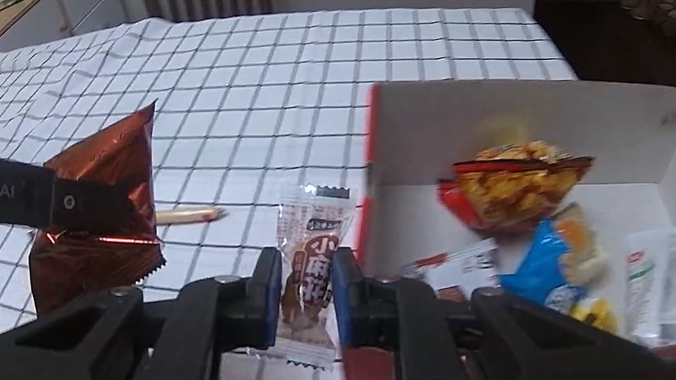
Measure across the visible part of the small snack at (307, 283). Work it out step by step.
Real span ≈ 5.3 cm
Endpoints: (297, 361), (320, 186)
Apparent span = √((320 - 297)² + (361 - 186)²) = 177 px
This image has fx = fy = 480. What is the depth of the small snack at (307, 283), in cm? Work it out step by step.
Depth = focal length × real span / apparent span = 480 × 5.3 / 177 = 14.4 cm
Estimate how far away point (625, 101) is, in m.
0.304
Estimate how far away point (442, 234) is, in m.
0.352
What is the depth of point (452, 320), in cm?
8.3
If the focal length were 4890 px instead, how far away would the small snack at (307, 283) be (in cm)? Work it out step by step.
Depth = focal length × real span / apparent span = 4890 × 5.3 / 177 = 146.4 cm
